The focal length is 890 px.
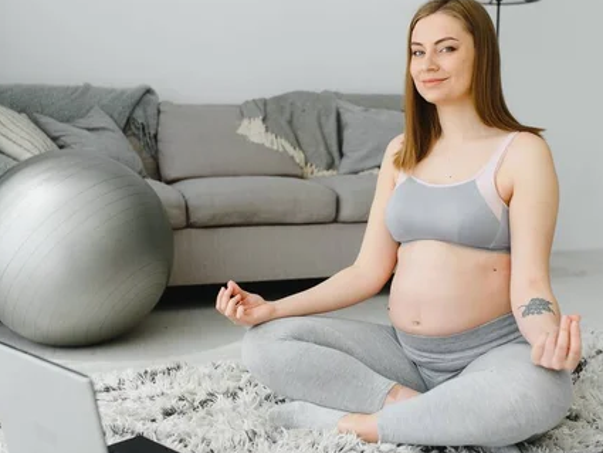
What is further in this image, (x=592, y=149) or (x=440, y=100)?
(x=592, y=149)

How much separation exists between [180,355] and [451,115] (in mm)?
1158

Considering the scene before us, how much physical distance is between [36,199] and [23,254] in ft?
0.50

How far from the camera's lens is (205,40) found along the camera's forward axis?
3935 mm

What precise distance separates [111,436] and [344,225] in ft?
5.60

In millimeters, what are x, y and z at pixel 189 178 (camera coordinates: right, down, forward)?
(-441, -190, 3497)

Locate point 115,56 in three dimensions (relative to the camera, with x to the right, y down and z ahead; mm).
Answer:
(-793, -727, 3797)

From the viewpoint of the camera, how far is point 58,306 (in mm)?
2381

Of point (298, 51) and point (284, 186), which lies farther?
point (298, 51)

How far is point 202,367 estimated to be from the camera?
7.19 feet

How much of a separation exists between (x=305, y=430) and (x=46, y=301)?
1.01 metres

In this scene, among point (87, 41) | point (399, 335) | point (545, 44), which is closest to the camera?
point (399, 335)

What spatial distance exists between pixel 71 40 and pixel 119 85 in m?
0.27

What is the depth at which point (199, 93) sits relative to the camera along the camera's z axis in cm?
395

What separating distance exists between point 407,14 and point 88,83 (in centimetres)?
159

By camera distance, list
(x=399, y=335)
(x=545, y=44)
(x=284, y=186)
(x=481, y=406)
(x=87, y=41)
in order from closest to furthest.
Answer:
(x=481, y=406) → (x=399, y=335) → (x=284, y=186) → (x=87, y=41) → (x=545, y=44)

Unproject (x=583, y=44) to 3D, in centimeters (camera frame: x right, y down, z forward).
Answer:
(147, -94, 463)

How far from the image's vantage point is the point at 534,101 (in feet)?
15.1

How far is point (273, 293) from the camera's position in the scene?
344 centimetres

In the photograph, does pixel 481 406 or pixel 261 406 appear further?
pixel 261 406

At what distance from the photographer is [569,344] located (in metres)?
1.37

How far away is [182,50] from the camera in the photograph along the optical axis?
12.8 feet

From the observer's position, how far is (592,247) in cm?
474
